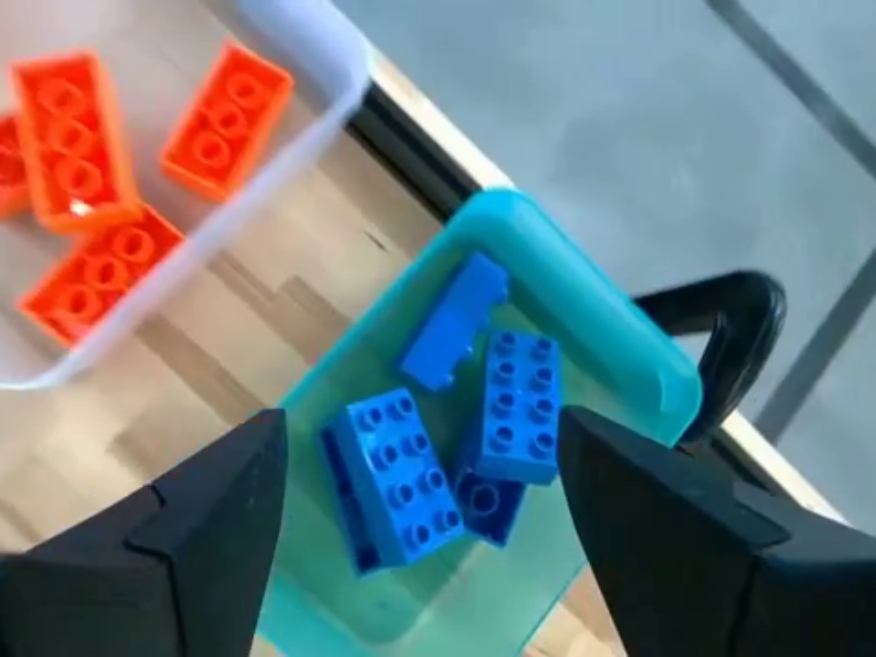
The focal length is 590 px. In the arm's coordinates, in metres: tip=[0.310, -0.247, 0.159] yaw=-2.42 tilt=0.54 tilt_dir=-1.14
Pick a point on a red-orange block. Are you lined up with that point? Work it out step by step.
Red-orange block: pixel (212, 148)
Where the gripper would land: (344, 427)
Gap right in the picture ≈ -0.058 m
Gap up in the picture ≈ 0.122 m
Picture right, in the arm's axes = (cos(yaw), sin(yaw)) = (cos(-2.42), sin(-2.42)) = (-0.751, -0.661)
Picture up, in the arm's axes = (-sin(yaw), cos(yaw)) = (0.661, -0.751)
Move = gap right * picture right + gap up * picture up = -0.058 * (-0.751, -0.661) + 0.122 * (0.661, -0.751) = (0.124, -0.053) m
Goal = tip + move = (0.310, -0.247) + (0.124, -0.053) = (0.434, -0.300) m
Length of the move = sqrt(0.124^2 + (-0.053)^2) = 0.135 m
Lined up (within 0.02 m)? 0.135 >= 0.02, so no
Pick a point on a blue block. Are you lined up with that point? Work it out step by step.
Blue block: pixel (457, 320)
Where the gripper would land: (344, 427)
Gap right in the picture ≈ 0.050 m
Gap up in the picture ≈ 0.046 m
Picture right, in the arm's axes = (cos(yaw), sin(yaw)) = (cos(-2.42), sin(-2.42)) = (-0.751, -0.661)
Picture up, in the arm's axes = (-sin(yaw), cos(yaw)) = (0.661, -0.751)
Move = gap right * picture right + gap up * picture up = 0.050 * (-0.751, -0.661) + 0.046 * (0.661, -0.751) = (-0.007, -0.068) m
Goal = tip + move = (0.310, -0.247) + (-0.007, -0.068) = (0.303, -0.315) m
Length of the move = sqrt((-0.007)^2 + (-0.068)^2) = 0.068 m
Lined up (within 0.02 m)? 0.068 >= 0.02, so no
